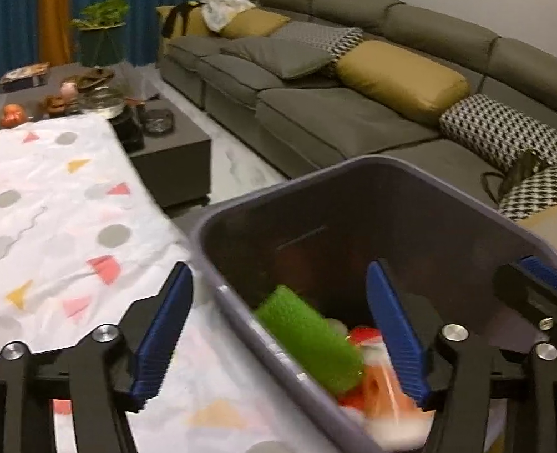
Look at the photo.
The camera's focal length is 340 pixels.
Let me know the depth of the point at (387, 163). Give it in cm. Format: JSON
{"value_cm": 32}
Along the camera's optical axis, how much farther is the point at (54, 130) than the point at (246, 331) (cm)? Format: JSON
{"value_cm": 21}
Estimate how far from the lens the point at (375, 50) is. Give it in cm. Format: JSON
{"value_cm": 148}
